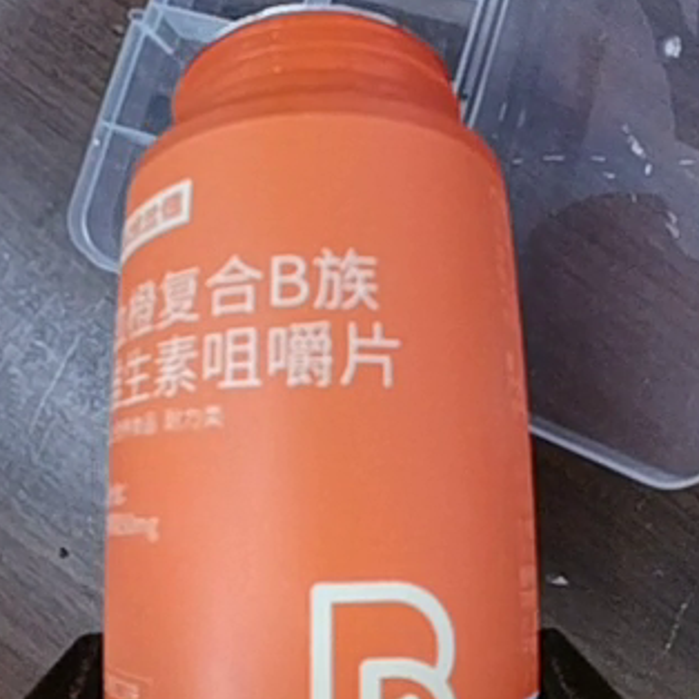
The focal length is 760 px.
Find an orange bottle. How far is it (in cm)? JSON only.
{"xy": [323, 617], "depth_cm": 6.4}
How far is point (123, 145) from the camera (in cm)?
15.1
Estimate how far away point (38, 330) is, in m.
0.159
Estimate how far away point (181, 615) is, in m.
0.067
